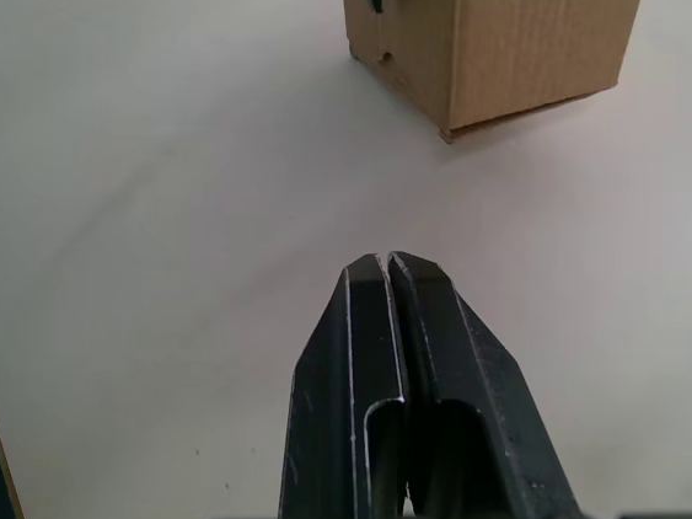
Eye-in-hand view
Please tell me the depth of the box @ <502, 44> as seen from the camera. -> It's 168 mm away.
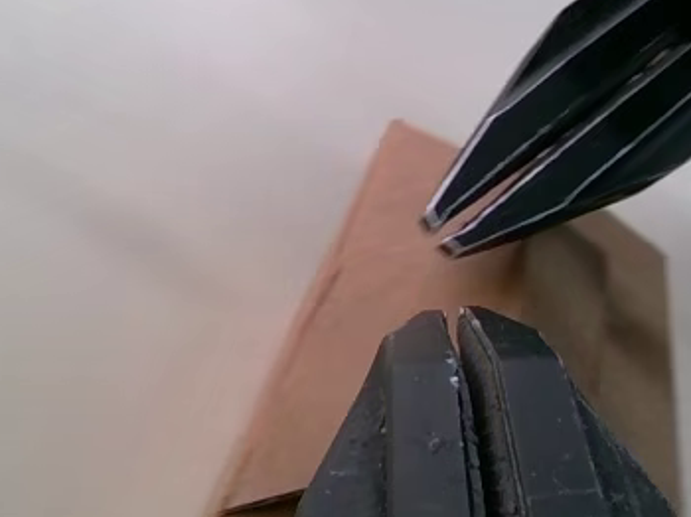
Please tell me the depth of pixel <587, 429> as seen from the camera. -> It's 67 mm away.
